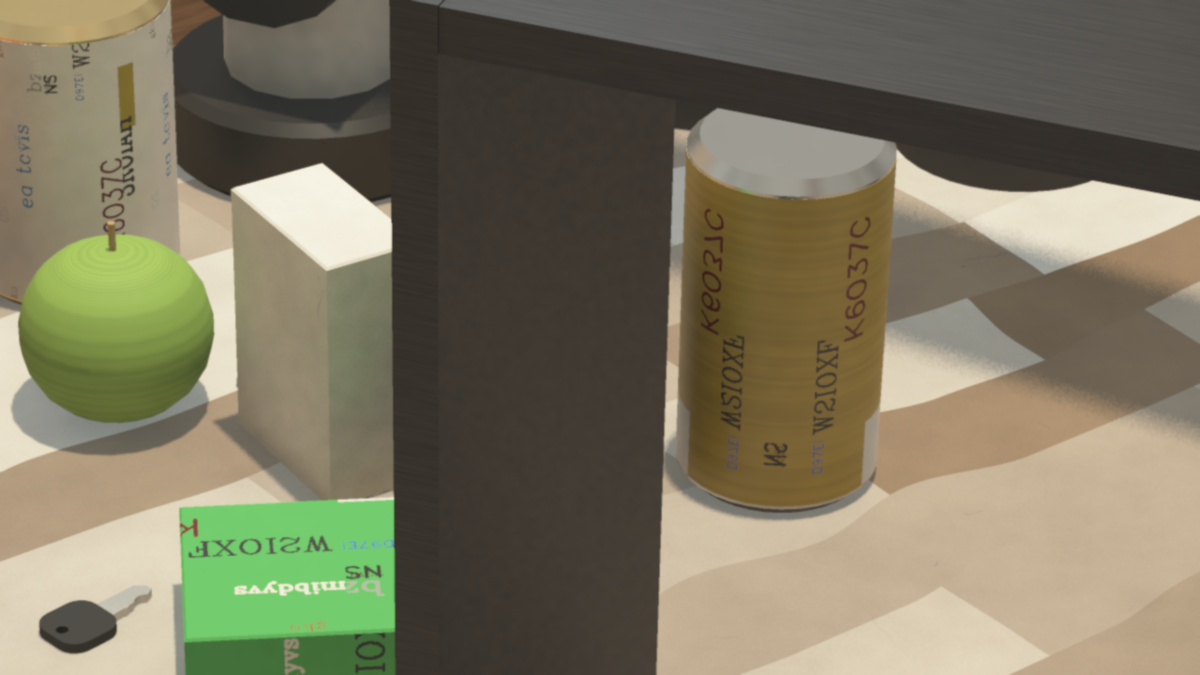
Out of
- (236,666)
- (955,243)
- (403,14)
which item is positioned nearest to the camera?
(403,14)

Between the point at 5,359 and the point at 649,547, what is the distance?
13.96 inches

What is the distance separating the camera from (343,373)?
121.9 cm

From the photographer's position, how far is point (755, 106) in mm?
798

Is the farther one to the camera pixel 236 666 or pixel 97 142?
pixel 97 142

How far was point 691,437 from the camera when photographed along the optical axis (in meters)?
1.25

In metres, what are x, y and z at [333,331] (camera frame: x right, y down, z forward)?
(-0.083, -0.002, 1.209)

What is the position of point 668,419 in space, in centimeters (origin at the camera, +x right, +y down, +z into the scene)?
(2.3, 2.7, 129.4)

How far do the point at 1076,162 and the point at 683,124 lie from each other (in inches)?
27.65

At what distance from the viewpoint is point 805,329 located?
120.7cm

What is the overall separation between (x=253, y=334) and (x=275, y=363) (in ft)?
0.05

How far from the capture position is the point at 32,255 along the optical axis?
4.376 feet

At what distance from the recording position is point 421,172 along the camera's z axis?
83.7 cm

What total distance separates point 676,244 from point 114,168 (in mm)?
210

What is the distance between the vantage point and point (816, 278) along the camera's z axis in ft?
3.93

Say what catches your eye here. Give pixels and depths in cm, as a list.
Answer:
- box [315,330]: 121.5 cm

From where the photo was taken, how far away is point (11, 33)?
4.244 ft

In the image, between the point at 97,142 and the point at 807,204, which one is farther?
the point at 97,142
